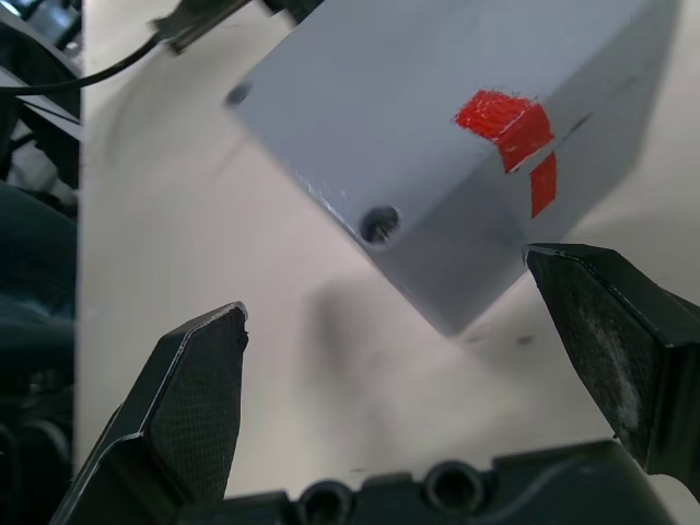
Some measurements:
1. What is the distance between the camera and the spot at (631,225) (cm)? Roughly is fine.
approximately 11 cm
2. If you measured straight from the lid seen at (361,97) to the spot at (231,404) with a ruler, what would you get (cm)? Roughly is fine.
approximately 7 cm
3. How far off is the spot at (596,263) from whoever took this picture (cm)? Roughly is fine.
approximately 8 cm
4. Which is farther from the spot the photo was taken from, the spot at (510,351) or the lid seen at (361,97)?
the spot at (510,351)
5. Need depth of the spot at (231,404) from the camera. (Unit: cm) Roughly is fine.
approximately 9 cm
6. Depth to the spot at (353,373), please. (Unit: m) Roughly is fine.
approximately 0.12 m
